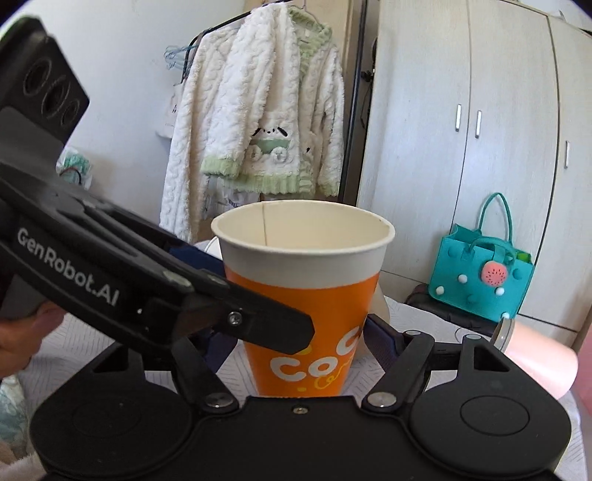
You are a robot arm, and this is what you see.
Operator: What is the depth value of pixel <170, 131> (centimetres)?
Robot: Around 112.5 cm.
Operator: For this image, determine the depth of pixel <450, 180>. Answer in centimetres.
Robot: Around 78.5 cm.
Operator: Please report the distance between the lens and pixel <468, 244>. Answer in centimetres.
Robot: Around 63.2 cm.
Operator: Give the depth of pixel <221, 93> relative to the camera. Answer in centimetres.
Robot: Around 62.7 cm.
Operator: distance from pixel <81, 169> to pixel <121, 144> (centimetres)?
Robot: Around 27.1 cm.
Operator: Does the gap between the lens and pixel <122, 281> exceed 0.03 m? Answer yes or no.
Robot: Yes.
